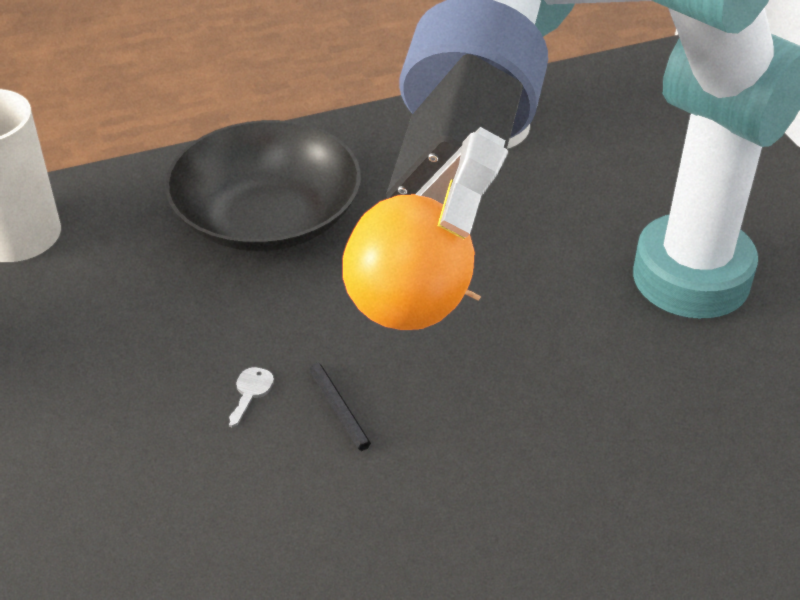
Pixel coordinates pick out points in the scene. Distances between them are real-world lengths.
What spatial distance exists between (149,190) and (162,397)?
22.6 centimetres

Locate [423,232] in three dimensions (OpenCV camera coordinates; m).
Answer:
(0.011, -0.031, 0.544)

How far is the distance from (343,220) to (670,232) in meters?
0.26

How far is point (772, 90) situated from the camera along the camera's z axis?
723mm

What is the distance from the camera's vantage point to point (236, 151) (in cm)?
97.2

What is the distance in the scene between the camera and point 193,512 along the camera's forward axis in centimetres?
74.1

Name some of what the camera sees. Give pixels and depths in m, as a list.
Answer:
- key (251, 390): 0.809 m
- bowl (263, 184): 0.967 m

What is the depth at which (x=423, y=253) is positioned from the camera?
0.54 meters

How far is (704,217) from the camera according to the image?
818 millimetres

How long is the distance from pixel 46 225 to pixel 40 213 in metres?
0.01

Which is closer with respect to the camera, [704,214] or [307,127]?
[704,214]

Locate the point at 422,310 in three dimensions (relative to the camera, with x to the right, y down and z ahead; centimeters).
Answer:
(1.0, 0.5, 55.1)

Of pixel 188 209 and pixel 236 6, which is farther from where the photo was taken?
pixel 236 6

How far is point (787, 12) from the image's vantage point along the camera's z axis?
38.64 inches

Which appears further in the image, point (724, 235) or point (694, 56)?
point (724, 235)

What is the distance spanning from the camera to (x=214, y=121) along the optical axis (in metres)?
2.54

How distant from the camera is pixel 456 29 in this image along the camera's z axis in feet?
2.01

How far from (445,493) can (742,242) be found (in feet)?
0.99
